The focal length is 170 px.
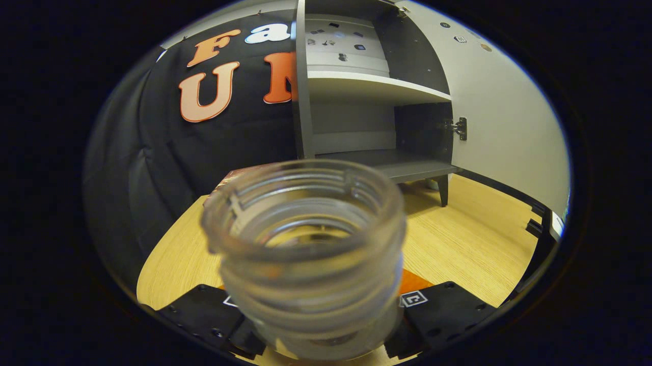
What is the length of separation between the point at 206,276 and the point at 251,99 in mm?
690

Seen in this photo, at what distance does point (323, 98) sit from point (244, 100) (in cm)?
39.2

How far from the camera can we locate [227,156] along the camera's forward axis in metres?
0.609

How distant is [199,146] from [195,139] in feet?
0.155

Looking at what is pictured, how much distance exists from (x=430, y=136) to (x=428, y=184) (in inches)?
8.10

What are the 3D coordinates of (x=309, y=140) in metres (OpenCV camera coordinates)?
(-0.022, -0.074, 0.219)

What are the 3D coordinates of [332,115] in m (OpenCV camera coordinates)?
(0.023, -0.251, 0.465)

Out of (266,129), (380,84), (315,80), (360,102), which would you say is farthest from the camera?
(266,129)

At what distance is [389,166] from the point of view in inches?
12.96

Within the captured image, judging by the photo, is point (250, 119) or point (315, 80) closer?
point (315, 80)

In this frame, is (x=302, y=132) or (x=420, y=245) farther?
(x=420, y=245)

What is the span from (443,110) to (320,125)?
36.7 cm

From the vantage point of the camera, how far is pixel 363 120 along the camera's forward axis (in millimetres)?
492

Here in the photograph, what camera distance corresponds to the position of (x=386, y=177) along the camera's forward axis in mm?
270

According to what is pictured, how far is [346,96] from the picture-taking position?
13.68 inches

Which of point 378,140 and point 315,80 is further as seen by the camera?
point 378,140

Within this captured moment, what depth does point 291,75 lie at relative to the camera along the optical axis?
51.9 centimetres

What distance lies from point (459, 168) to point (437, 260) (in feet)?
0.839

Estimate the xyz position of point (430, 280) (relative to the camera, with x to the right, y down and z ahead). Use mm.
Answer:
(166, 169, 173)

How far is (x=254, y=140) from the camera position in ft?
1.981

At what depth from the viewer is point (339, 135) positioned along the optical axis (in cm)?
49.4

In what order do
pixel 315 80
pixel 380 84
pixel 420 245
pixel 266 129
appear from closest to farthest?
pixel 315 80 < pixel 380 84 < pixel 420 245 < pixel 266 129

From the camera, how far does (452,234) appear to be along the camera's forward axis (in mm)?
264
